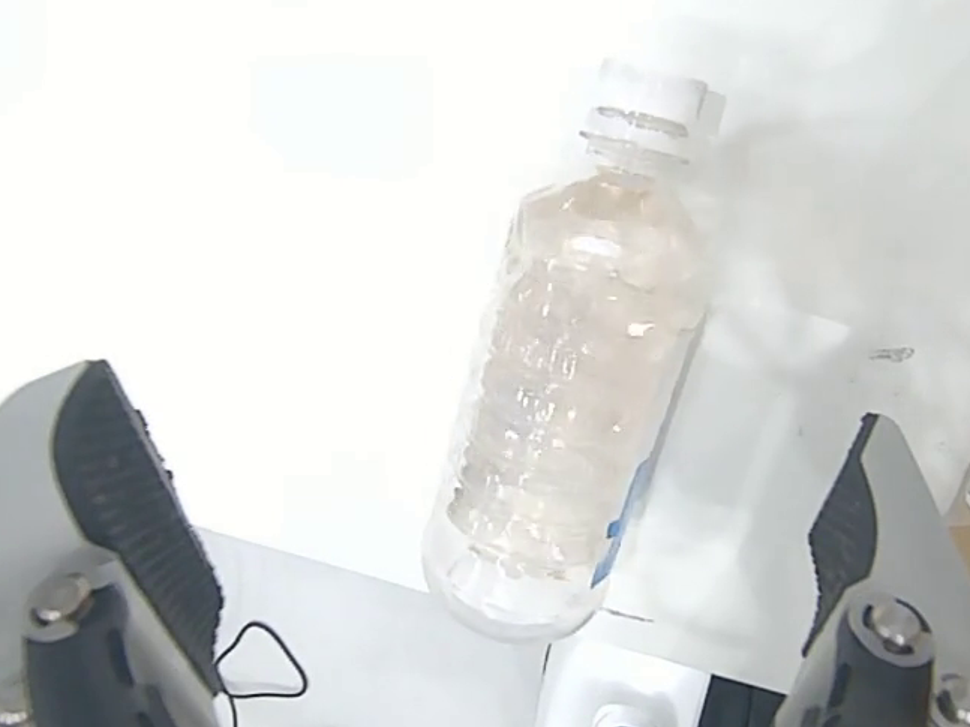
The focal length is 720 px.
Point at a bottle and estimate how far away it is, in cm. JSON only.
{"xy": [592, 321], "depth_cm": 19.9}
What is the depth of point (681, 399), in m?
0.257
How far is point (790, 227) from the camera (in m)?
0.227
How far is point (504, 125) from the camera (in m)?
0.239
